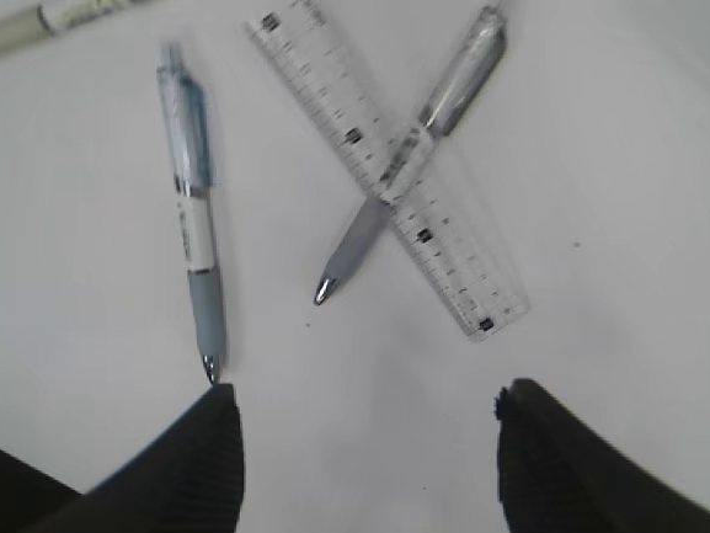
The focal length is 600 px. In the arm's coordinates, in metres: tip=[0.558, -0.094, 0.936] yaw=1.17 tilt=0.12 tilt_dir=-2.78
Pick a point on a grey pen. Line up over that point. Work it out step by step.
Grey pen: at (410, 144)
Going straight down, the gripper lands at: (387, 223)
Offset right in the picture ≈ 0.008 m
Offset up in the picture ≈ 0.032 m
Picture right, in the arm's axes = (cos(yaw), sin(yaw)) = (cos(1.17), sin(1.17)) = (0.390, 0.921)
Picture up, in the arm's axes = (-sin(yaw), cos(yaw)) = (-0.921, 0.390)
Move = offset right × picture right + offset up × picture up = 0.008 × (0.390, 0.921) + 0.032 × (-0.921, 0.390) = (-0.026, 0.020) m
Target = tip + move = (0.558, -0.094) + (-0.026, 0.020) = (0.532, -0.074) m
Distance to move = √((-0.026)² + 0.020²) = 0.033 m
Lined up before the move (within 0.02 m)? 0.033 ≥ 0.02, so no
